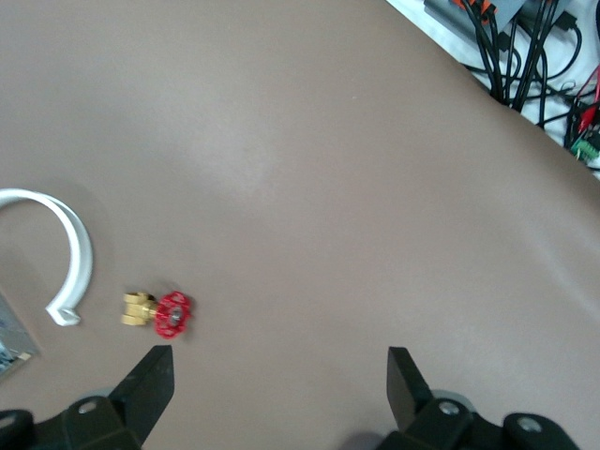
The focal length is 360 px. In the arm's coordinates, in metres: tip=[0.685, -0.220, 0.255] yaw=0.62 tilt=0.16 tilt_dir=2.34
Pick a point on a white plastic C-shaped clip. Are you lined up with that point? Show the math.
White plastic C-shaped clip: pixel (61, 308)
Spot straight below the gripper: (300, 297)
Offset right in the image ≈ -0.276 m
Offset up in the image ≈ -0.007 m
Image right, in the arm's axes = (cos(yaw), sin(yaw)) = (cos(0.62), sin(0.62)) = (0.814, 0.581)
Image up, in the arm's axes = (-sin(yaw), cos(yaw)) = (-0.581, 0.814)
Move = offset right × image right + offset up × image up = -0.276 × (0.814, 0.581) + (-0.007) × (-0.581, 0.814) = (-0.221, -0.166) m
Goal = tip + move = (0.685, -0.220) + (-0.221, -0.166) = (0.464, -0.386) m
Distance to move = √((-0.221)² + (-0.166)²) = 0.276 m
Lined up (within 0.02 m)? 0.276 ≥ 0.02, so no
